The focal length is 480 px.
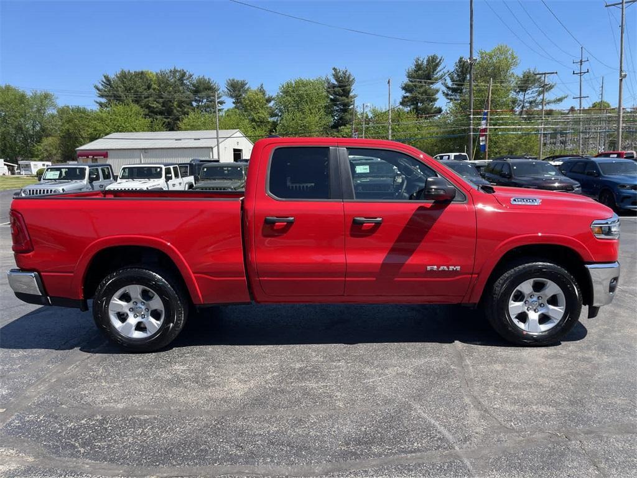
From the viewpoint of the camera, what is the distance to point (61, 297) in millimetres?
4473

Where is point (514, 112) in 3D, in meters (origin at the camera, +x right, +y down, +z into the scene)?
(23.42, -15.10, 57.25)

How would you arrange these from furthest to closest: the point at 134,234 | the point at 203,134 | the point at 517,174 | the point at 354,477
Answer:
the point at 203,134 → the point at 517,174 → the point at 134,234 → the point at 354,477

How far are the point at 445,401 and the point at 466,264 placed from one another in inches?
52.0

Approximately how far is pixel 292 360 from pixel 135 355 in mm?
1503

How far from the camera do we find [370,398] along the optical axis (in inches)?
143

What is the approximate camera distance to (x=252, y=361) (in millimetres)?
4344

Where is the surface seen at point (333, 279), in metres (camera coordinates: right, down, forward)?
(0.14, 0.37, 4.38)

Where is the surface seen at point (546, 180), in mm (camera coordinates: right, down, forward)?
(6830, -1742, 14375)

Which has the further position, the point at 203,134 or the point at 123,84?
the point at 123,84

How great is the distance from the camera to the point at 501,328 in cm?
451

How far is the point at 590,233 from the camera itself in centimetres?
437

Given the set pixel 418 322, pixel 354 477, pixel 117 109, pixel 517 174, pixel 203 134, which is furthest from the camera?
pixel 117 109

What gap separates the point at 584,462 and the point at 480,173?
61.7 feet

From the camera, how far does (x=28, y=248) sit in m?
4.36

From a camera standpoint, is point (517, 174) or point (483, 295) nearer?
point (483, 295)

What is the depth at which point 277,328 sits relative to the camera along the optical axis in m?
5.17

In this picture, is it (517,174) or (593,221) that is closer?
(593,221)

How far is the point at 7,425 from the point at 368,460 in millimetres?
2500

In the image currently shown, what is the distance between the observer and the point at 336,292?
4457 mm

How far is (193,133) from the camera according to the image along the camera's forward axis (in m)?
61.4

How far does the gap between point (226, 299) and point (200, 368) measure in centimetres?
66

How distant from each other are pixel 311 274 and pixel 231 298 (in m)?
0.79
